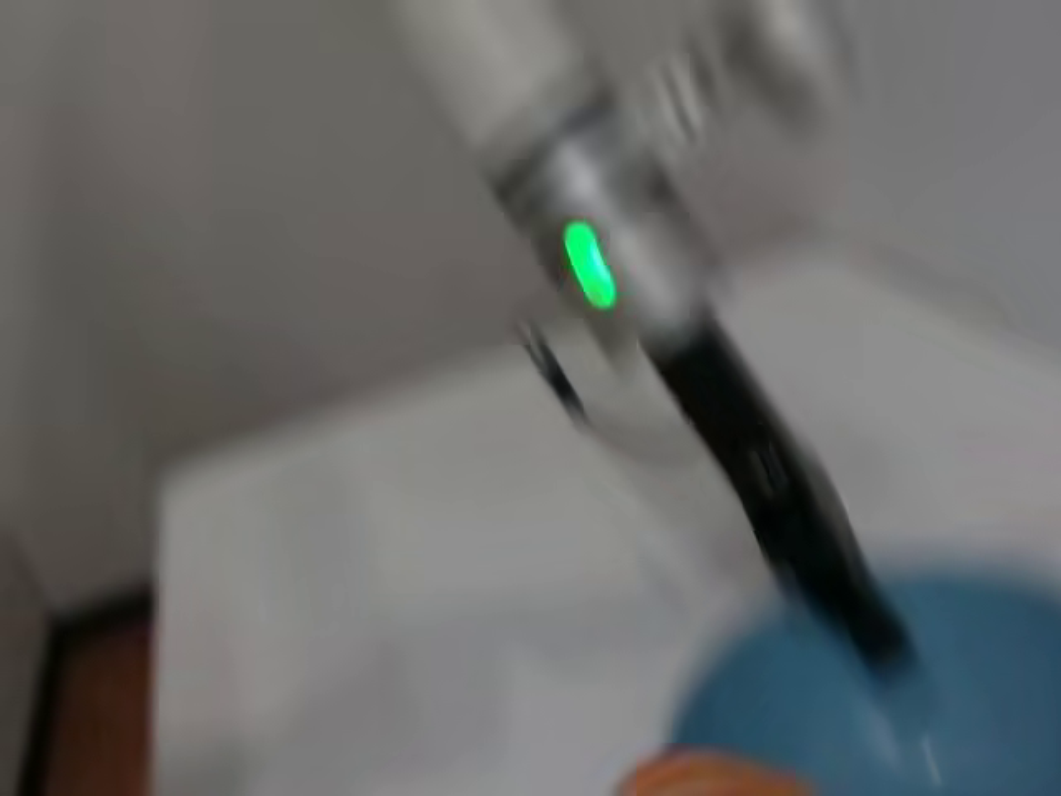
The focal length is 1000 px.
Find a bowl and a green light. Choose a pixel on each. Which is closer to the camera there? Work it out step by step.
Bowl: at (796, 715), depth ≈ 43.6 cm
Green light: at (584, 267), depth ≈ 34.6 cm
Comparison: 34.6 < 43.6
Closer: green light
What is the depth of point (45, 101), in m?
1.10
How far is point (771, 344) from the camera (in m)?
0.76
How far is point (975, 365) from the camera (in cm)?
67.6
